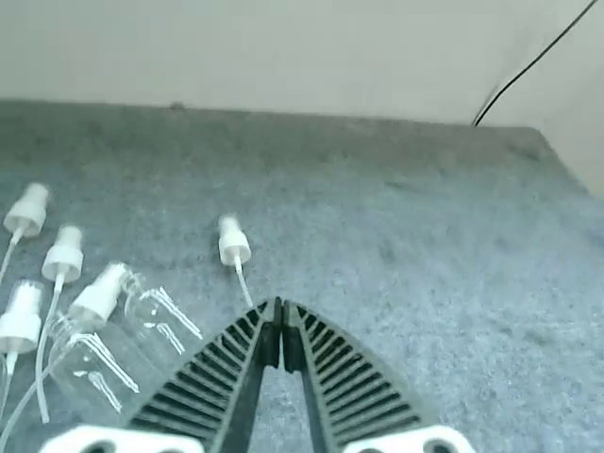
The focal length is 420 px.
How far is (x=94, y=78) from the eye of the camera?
1.422 feet

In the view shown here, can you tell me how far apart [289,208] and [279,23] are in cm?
19.4

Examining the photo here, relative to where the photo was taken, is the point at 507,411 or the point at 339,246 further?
the point at 339,246

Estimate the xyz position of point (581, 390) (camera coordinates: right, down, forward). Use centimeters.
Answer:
(19.3, 11.7, 30.5)

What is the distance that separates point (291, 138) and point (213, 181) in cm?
11.4

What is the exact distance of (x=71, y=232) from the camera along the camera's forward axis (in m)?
0.30

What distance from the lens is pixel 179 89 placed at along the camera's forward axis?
0.46m

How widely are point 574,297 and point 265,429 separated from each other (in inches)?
11.27

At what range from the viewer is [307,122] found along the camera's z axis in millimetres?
497

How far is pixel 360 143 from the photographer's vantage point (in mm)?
484

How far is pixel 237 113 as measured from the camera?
48.2 cm

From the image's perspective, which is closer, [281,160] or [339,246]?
[339,246]

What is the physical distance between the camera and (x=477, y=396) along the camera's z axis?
0.941 feet

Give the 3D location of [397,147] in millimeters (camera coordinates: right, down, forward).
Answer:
(99, -92, 493)

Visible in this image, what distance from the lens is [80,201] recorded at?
346 mm

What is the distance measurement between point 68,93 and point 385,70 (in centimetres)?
34.2

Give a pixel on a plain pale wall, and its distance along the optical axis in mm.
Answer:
[284,48], 451 mm

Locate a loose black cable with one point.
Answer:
(526, 70)

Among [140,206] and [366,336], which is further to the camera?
[140,206]
